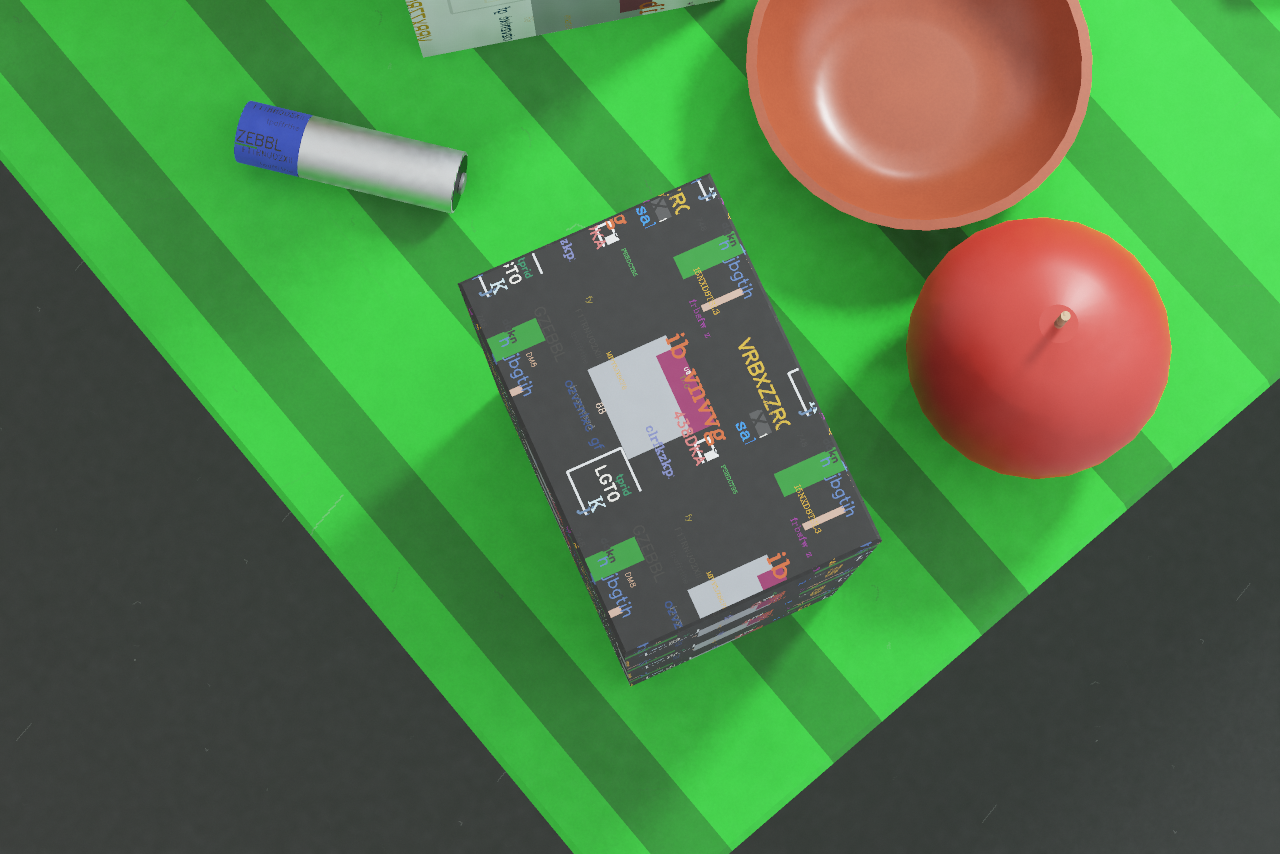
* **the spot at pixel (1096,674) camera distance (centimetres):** 126
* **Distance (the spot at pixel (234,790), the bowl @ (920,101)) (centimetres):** 72
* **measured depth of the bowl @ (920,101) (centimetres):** 67
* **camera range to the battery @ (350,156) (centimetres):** 66
